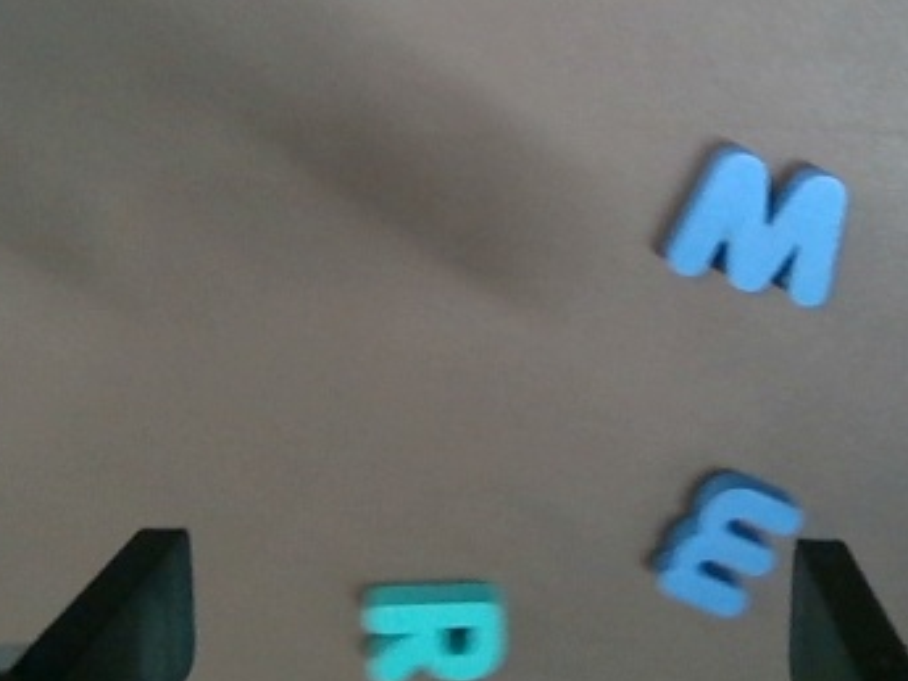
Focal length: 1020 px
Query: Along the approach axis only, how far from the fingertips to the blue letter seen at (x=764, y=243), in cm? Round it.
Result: I'd say 7 centimeters.
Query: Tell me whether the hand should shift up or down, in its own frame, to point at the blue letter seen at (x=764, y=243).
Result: You'd move up.
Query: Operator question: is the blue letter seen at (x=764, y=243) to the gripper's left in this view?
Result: No.
